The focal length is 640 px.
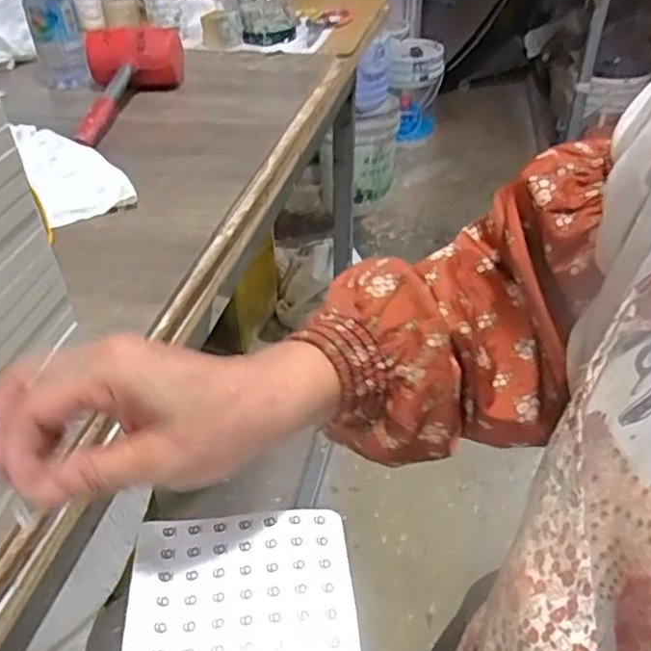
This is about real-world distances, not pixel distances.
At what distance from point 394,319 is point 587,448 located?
0.112m

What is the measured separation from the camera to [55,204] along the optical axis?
645 mm

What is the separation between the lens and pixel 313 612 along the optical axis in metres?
0.264

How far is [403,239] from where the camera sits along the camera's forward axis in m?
2.323

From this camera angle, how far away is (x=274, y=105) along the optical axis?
90.0 cm

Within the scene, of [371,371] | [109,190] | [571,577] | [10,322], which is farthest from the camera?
[109,190]

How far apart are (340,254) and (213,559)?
117.5 cm

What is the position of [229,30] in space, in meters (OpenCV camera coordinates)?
(-0.163, -0.495, 1.121)

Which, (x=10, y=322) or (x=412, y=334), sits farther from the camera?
(x=10, y=322)

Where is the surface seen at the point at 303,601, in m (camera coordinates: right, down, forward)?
(-0.009, 0.120, 0.268)

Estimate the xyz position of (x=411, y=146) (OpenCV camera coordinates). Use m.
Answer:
(0.369, -0.760, 2.828)

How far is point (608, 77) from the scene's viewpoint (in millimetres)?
2299

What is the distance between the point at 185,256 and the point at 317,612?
1.274ft

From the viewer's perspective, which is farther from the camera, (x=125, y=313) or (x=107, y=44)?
(x=107, y=44)

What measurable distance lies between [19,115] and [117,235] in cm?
36.9

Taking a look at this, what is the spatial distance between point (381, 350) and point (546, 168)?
11.6cm

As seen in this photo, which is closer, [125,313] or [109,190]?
[125,313]

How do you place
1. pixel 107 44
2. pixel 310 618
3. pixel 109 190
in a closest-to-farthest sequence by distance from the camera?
pixel 310 618, pixel 109 190, pixel 107 44

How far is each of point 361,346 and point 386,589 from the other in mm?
1036

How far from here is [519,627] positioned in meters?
0.204

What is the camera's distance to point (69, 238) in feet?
2.023

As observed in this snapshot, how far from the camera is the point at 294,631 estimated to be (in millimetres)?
257

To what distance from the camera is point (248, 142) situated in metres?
0.800
